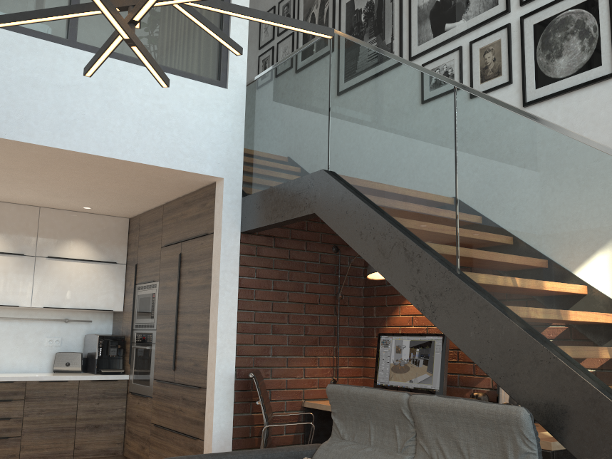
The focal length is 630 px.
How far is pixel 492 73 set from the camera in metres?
4.46

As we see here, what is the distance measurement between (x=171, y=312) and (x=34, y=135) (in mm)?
1905

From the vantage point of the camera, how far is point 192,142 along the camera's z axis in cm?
463

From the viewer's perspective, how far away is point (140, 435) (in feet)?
18.1

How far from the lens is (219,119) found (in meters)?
4.78

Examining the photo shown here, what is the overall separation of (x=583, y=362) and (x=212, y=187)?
3155 millimetres

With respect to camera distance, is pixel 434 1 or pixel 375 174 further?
pixel 434 1

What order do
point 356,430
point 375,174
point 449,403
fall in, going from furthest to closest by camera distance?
point 375,174 > point 356,430 > point 449,403

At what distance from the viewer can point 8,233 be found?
18.9 feet

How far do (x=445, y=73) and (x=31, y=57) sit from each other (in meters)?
2.93

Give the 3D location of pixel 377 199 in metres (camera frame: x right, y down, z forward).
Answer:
(0.40, -0.17, 3.54)

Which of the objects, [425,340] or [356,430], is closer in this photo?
[356,430]

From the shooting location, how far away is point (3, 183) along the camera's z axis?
507 cm

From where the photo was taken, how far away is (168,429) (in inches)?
198

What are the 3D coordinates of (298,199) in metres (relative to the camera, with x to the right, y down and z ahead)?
(-0.05, -0.20, 4.14)

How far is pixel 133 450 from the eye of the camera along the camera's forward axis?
18.5 feet

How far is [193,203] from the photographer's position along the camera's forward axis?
5149 mm

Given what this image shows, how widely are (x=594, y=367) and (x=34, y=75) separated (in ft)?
11.8

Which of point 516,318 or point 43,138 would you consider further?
point 43,138

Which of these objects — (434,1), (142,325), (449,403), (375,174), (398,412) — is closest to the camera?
(449,403)

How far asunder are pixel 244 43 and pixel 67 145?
5.46ft

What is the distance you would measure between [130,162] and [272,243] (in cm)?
124

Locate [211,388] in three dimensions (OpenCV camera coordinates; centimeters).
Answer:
(-67, 114, 450)
